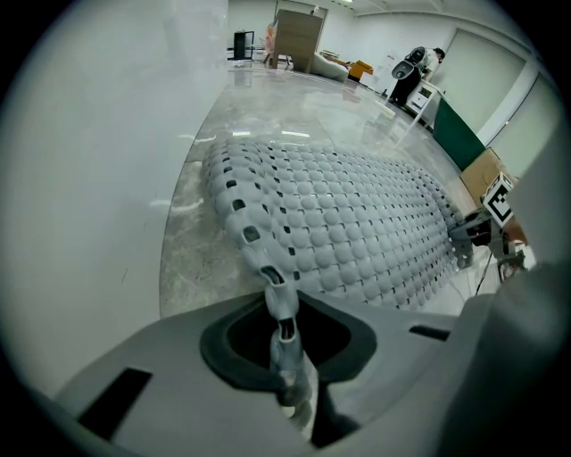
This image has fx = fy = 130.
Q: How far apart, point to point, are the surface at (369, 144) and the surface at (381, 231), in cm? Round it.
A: 35cm
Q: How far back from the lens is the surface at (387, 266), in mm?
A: 139mm
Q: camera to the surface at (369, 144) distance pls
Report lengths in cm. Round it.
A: 34cm
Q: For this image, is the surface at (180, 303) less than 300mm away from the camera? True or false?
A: true
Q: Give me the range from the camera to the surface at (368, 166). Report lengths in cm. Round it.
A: 27cm
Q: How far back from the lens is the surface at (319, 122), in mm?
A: 344mm
